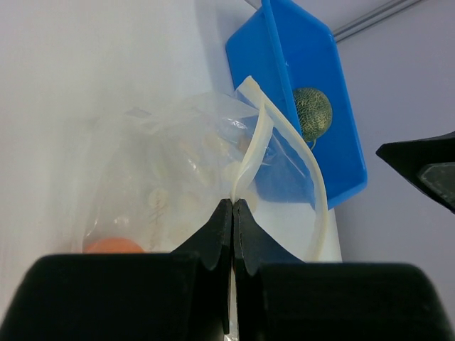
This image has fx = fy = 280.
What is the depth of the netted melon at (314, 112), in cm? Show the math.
Actual size ~ 10.1 cm
Opposite edges: (309, 87), (320, 136)
Apparent size = sqrt((320 - 309)**2 + (136 - 87)**2) = 50 px
Depth = focal length * actual size / apparent size = 280 * 10.1 / 50 = 56.6 cm
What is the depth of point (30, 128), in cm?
27.9
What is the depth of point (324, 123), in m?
0.55
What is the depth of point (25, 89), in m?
0.28
